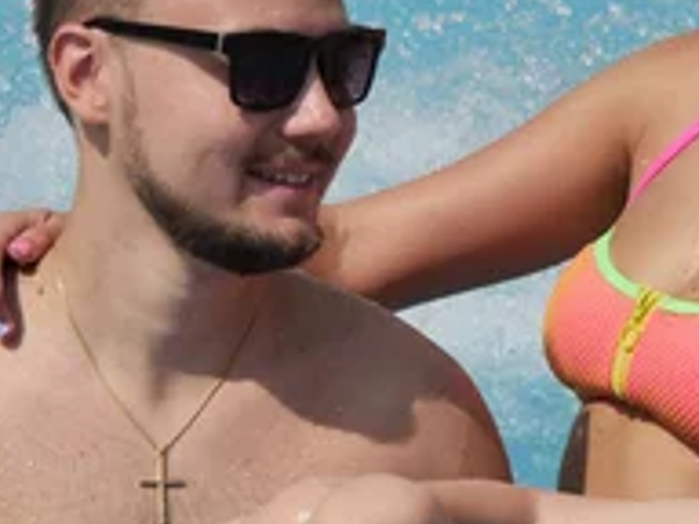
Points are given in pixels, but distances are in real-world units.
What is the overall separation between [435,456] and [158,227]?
397mm

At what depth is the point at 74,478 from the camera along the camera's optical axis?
136 inches

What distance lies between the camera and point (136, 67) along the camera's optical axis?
3.29 meters

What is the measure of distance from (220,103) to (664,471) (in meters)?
0.71

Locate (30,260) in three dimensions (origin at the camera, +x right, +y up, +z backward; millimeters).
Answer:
(-326, 2, -3471)

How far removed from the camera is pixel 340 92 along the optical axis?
3258 mm

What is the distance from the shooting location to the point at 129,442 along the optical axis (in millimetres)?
3452

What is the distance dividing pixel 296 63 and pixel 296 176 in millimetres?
110

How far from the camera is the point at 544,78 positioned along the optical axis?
7.68 meters

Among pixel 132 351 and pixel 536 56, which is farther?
pixel 536 56

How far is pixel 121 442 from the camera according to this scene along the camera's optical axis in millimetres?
3451

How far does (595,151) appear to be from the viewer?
12.8ft

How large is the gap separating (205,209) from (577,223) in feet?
2.60

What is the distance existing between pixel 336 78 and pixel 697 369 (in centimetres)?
58

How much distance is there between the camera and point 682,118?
3.88 m

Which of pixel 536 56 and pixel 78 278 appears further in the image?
pixel 536 56

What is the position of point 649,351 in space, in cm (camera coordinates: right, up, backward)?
(33, -10, -363)

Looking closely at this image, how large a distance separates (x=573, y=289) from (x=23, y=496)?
0.69 metres

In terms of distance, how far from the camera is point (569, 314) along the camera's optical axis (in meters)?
3.74

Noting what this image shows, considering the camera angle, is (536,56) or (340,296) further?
(536,56)

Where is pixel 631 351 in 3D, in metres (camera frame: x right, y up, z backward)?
(0.31, -0.10, -3.66)
